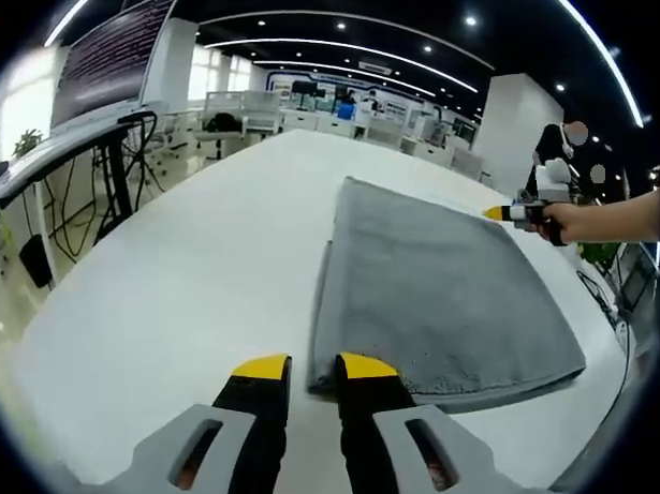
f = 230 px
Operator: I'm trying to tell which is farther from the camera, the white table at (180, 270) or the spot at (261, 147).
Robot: My answer is the spot at (261, 147).
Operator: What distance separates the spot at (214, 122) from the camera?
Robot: Somewhere near 1.9 m.
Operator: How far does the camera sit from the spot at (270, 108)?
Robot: It's 2.3 m away.
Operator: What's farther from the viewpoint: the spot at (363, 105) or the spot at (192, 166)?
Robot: Looks like the spot at (363, 105).
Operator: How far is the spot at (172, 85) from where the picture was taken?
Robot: Depth: 2.3 m.
